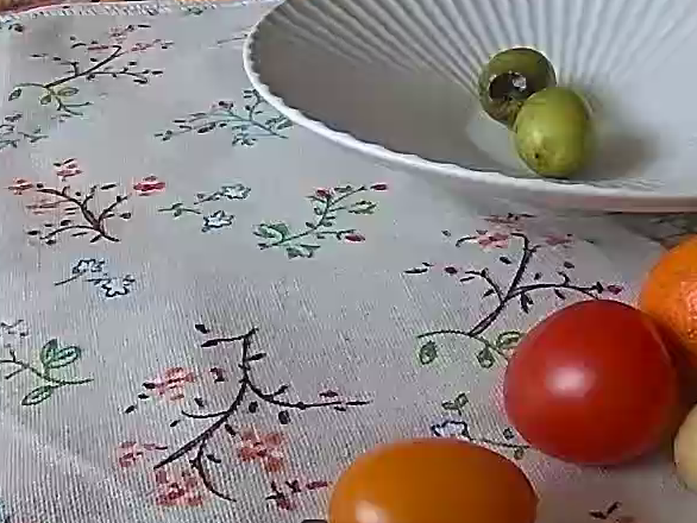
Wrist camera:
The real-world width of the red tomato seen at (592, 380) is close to thirty-six millimetres.
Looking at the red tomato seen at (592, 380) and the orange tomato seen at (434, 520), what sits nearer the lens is the orange tomato.
